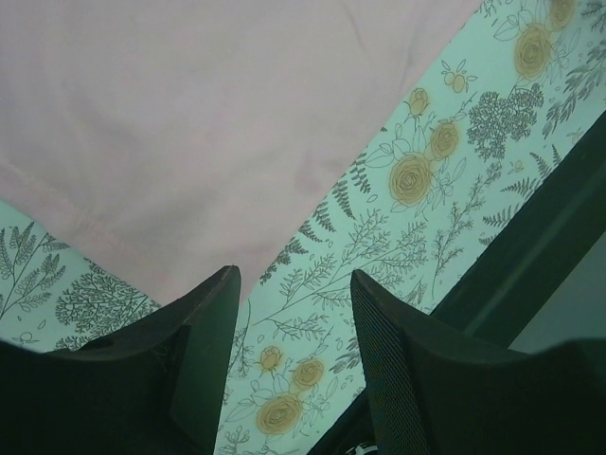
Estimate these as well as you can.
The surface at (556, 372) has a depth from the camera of 36 mm.
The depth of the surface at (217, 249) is 243 mm.
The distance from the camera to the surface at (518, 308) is 381 mm.
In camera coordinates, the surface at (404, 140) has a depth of 274 mm.
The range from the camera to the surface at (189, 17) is 201 mm.
